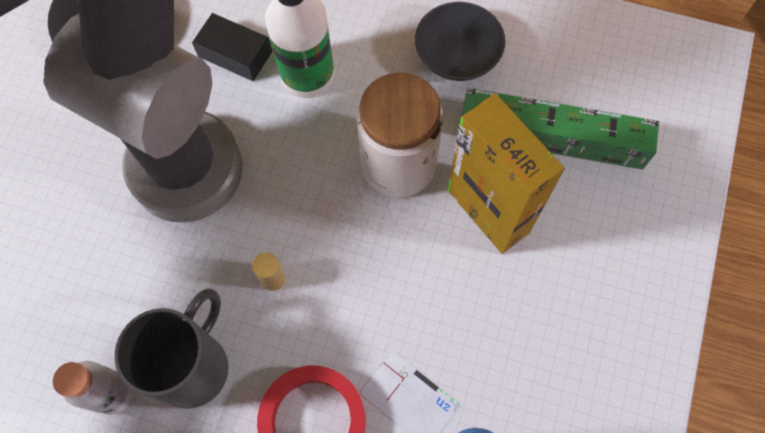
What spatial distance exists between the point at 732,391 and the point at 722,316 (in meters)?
0.15

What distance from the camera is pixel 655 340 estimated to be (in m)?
0.77

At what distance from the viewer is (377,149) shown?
716mm

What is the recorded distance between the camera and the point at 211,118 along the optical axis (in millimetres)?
819

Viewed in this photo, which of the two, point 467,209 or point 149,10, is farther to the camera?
point 467,209

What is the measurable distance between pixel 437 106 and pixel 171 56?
9.70 inches

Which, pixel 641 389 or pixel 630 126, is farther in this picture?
pixel 630 126

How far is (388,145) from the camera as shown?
0.70m

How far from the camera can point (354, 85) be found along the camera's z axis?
0.87 metres

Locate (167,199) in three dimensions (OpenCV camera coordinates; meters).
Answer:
(-0.227, -0.018, 0.787)

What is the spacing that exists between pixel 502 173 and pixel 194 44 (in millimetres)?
411

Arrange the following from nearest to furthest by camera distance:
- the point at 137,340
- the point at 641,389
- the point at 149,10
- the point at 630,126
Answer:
the point at 149,10
the point at 137,340
the point at 641,389
the point at 630,126

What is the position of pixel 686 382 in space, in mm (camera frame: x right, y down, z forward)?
(306, 167, 751)

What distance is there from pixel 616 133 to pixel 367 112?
0.909 feet

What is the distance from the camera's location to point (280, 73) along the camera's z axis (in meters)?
0.84

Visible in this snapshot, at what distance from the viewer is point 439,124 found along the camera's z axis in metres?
0.72

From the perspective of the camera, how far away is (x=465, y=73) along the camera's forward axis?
0.87 meters

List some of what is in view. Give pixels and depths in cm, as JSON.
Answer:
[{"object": "box", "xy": [501, 172], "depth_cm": 66.0}]
